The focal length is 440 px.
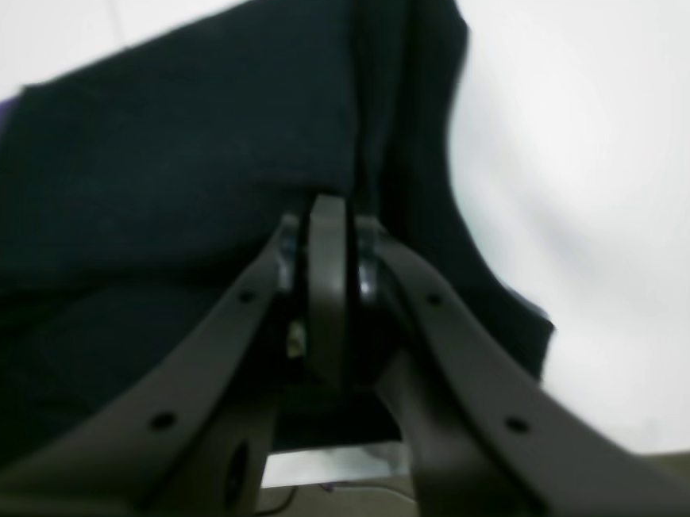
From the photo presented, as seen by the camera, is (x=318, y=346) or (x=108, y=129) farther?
(x=108, y=129)

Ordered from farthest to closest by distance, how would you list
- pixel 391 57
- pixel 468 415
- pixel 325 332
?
pixel 391 57
pixel 325 332
pixel 468 415

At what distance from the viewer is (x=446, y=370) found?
0.066 meters

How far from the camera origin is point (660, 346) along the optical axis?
0.190 metres

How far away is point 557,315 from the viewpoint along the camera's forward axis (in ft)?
0.636

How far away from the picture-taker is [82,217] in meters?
0.187

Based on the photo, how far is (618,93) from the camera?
17.8 cm

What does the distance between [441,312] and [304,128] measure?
0.119m

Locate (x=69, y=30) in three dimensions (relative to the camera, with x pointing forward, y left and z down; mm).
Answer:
(205, 131, -108)

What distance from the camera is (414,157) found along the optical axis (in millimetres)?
174

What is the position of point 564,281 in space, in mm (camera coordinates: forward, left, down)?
(191, -96, 10)

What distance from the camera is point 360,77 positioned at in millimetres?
170

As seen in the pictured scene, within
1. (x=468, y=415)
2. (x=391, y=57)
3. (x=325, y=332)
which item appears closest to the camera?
(x=468, y=415)

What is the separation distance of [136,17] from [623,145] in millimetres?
220

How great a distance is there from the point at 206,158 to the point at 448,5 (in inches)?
4.58

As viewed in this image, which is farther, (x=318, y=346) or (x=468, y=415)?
(x=318, y=346)

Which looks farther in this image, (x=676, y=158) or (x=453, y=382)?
(x=676, y=158)

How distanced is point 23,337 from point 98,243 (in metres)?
0.059

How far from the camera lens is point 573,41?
7.00 inches

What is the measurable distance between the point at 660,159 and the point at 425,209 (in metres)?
0.098

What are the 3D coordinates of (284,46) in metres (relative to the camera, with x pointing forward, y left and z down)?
(0.175, 0.024, -0.085)

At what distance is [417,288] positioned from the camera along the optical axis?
0.285 feet

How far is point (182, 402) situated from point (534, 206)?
0.170m
